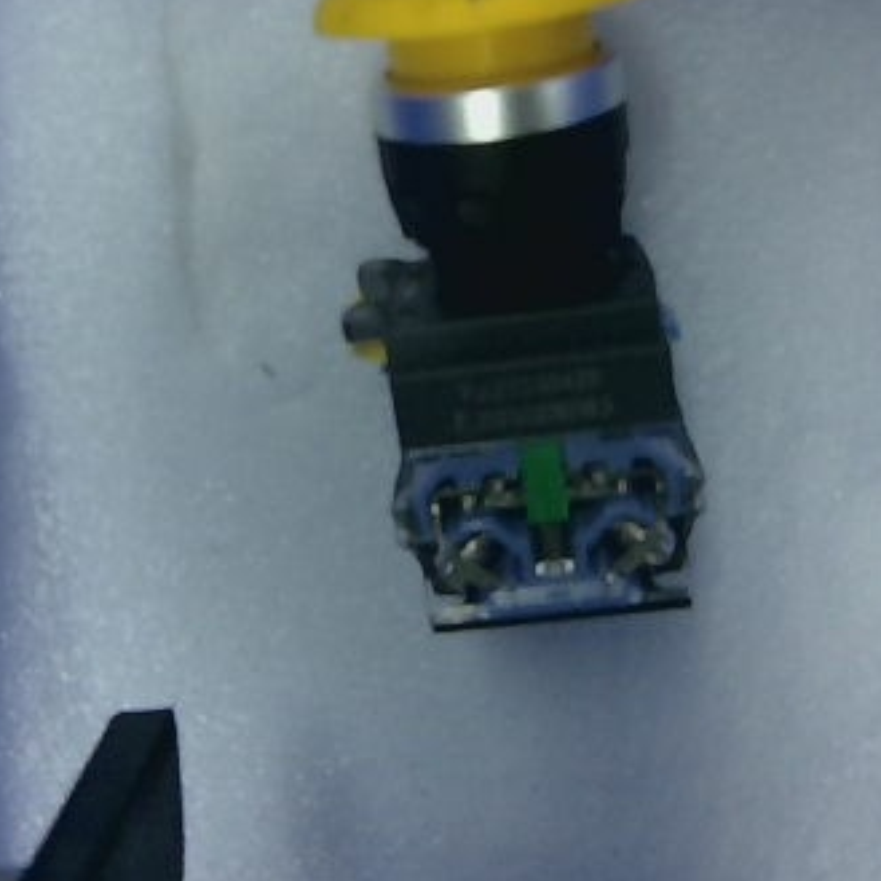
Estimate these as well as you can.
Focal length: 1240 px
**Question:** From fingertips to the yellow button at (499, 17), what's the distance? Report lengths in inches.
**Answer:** It's 3.6 inches.

